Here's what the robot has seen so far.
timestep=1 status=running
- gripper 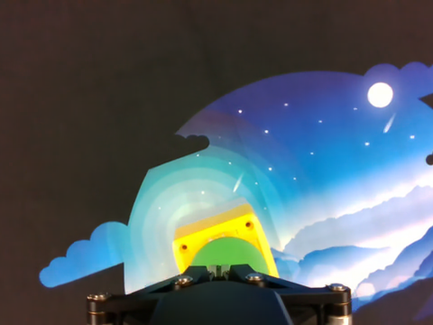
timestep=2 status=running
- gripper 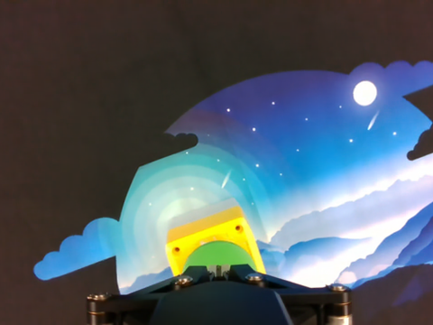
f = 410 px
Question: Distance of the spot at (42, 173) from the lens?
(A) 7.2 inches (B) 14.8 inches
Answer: B

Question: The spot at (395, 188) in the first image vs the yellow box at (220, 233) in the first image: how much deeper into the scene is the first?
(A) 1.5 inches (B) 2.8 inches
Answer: B

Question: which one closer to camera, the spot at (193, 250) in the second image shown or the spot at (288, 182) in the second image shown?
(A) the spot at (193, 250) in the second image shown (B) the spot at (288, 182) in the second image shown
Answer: A

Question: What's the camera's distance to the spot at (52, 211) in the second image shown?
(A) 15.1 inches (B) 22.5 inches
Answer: A

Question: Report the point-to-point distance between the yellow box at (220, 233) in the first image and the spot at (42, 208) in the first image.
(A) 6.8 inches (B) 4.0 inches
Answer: A

